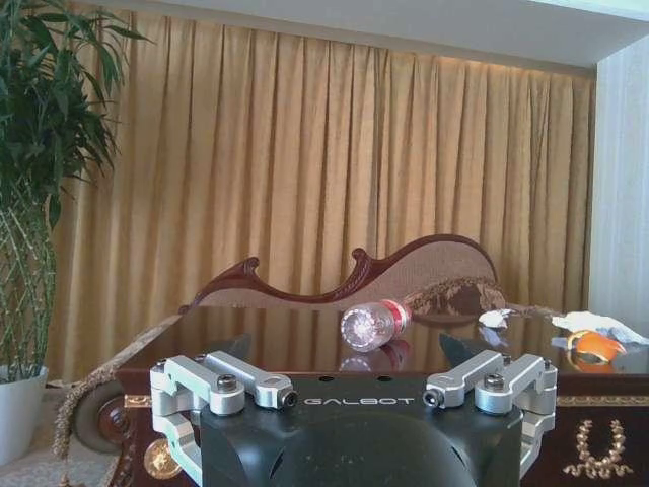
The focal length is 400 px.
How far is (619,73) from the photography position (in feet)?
7.829

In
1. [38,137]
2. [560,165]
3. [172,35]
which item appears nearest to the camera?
[38,137]

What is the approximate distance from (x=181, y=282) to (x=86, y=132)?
41.07 inches

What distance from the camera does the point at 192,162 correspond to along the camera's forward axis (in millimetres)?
2502

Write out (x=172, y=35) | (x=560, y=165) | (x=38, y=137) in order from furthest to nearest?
1. (x=560, y=165)
2. (x=172, y=35)
3. (x=38, y=137)

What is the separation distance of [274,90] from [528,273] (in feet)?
7.122

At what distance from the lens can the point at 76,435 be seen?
1040 mm

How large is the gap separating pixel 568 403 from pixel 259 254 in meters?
2.169

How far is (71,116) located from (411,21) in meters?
1.849

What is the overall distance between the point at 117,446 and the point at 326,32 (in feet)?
8.275

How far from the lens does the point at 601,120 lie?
244.4 centimetres

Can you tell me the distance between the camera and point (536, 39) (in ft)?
7.744

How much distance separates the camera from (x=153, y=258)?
249.6 centimetres

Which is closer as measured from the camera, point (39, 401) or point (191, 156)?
point (39, 401)

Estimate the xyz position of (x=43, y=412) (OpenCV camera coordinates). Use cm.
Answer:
(-149.0, 86.8, 209.0)

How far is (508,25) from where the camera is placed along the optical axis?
2.249m

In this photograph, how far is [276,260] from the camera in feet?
8.455

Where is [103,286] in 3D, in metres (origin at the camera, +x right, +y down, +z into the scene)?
(-1.336, 0.232, 2.396)

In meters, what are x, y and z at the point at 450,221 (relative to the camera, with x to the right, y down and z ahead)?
(0.883, -0.187, 2.810)

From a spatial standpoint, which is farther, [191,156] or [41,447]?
[191,156]

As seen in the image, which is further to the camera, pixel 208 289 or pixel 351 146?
pixel 351 146

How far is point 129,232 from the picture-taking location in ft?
7.996

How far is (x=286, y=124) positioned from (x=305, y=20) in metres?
0.610
